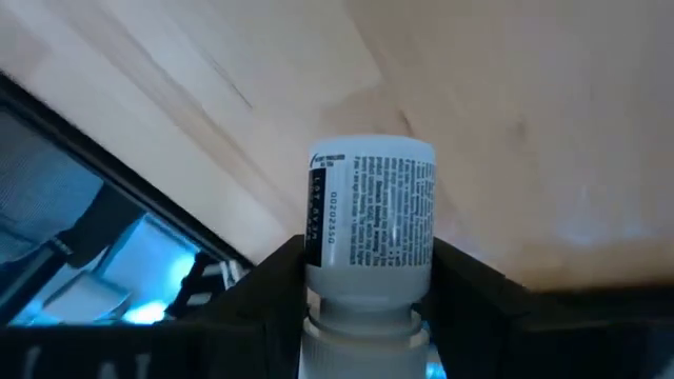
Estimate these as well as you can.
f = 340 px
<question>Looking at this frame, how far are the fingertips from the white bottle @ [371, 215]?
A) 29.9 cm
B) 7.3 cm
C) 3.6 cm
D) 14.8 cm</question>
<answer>C)</answer>
